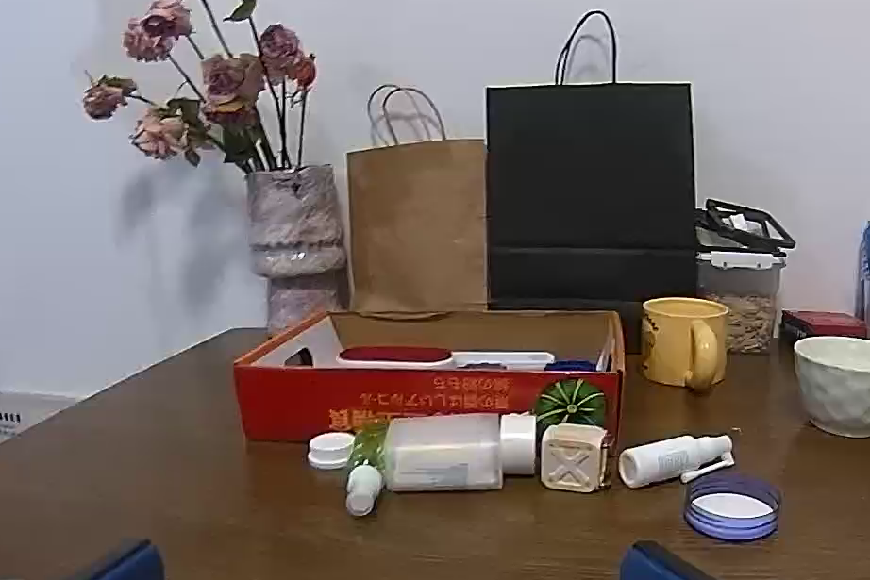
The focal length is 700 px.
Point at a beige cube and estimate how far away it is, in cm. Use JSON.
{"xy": [573, 457], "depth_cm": 47.6}
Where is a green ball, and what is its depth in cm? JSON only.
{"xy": [568, 404], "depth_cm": 52.4}
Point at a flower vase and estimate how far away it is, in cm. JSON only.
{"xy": [294, 248], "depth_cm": 91.7}
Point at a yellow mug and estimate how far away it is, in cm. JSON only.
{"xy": [681, 342], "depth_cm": 66.6}
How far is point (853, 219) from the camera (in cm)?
76.7
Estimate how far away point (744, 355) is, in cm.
77.2
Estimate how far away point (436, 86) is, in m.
0.903
